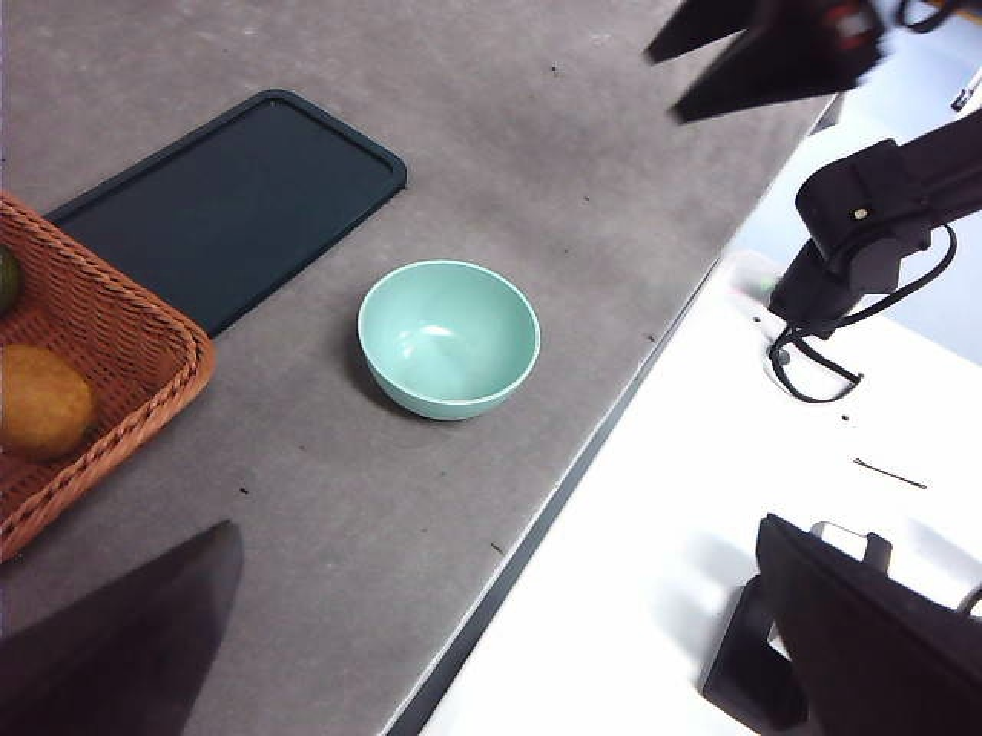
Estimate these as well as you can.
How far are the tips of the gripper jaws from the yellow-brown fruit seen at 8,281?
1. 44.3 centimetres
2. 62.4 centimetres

1. 44.3 centimetres

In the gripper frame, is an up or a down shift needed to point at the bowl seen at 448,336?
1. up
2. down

2. down

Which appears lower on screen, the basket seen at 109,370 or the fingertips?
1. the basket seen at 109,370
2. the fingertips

2. the fingertips

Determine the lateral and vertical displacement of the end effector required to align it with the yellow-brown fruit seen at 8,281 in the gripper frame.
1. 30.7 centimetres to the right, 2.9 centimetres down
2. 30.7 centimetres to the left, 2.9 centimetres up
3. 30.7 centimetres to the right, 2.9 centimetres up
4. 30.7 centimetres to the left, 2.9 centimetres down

4. 30.7 centimetres to the left, 2.9 centimetres down

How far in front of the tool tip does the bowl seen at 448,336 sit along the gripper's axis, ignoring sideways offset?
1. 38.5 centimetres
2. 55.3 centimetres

1. 38.5 centimetres

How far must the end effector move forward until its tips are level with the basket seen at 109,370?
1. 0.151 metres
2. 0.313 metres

2. 0.313 metres

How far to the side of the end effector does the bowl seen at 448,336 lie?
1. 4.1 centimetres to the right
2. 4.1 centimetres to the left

2. 4.1 centimetres to the left

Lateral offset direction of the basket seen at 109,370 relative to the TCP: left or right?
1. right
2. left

2. left

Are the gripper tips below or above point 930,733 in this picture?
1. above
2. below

1. above

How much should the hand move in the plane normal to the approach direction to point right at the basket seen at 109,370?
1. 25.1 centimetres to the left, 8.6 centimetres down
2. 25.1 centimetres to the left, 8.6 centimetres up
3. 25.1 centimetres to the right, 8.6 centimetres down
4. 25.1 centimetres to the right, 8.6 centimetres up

1. 25.1 centimetres to the left, 8.6 centimetres down

